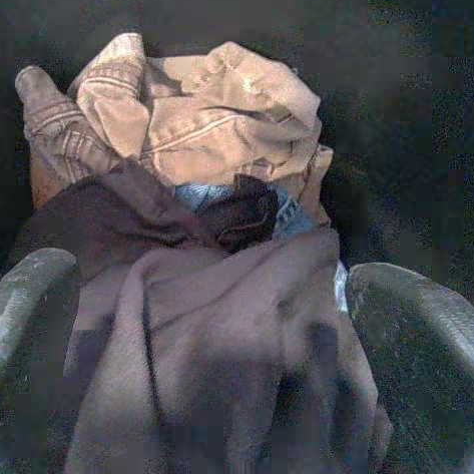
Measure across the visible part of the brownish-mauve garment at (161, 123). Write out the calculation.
Real size ≈ 16.0 cm
Endpoints: (24, 115), (319, 134)
Apparent size = √((319 − 24)² + (134 − 115)²) = 296 px
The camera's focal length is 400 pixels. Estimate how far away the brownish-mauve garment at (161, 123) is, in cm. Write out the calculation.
Distance = focal length × real size ÷ apparent size = 400 × 16.0 ÷ 296 = 21.6 cm
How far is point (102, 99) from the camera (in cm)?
21.5
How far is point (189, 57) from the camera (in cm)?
22.5
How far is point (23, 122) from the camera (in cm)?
22.1
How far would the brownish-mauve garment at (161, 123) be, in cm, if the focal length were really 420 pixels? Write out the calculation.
Distance = focal length × real size ÷ apparent size = 420 × 16.0 ÷ 296 = 22.7 cm
